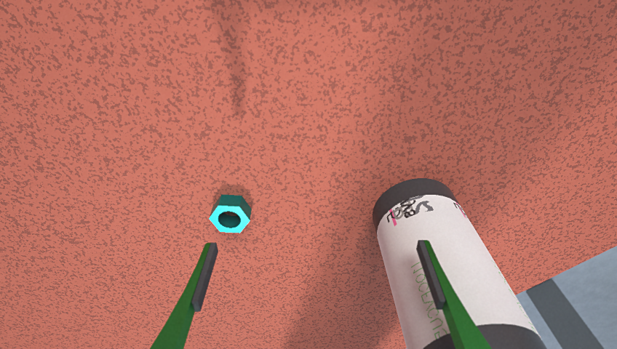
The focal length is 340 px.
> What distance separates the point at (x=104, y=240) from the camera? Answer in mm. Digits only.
209
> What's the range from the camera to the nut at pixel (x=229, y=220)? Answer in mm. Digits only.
197
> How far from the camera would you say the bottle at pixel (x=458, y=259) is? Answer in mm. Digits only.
141
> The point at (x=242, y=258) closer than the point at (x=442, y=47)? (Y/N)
N
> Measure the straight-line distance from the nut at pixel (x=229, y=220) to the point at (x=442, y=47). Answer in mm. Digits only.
140
